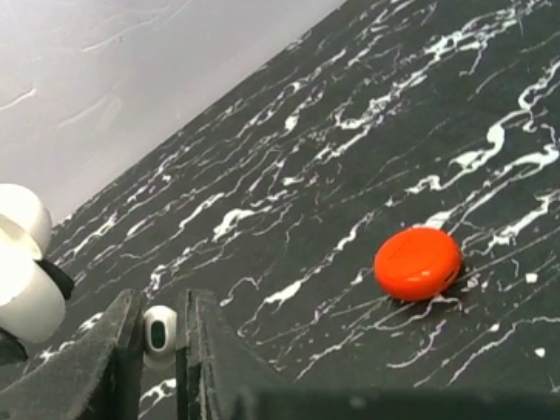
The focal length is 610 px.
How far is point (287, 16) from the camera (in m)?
0.781
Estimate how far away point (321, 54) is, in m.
0.688
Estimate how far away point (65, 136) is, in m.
0.750
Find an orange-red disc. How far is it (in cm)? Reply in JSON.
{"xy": [418, 263], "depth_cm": 34.5}
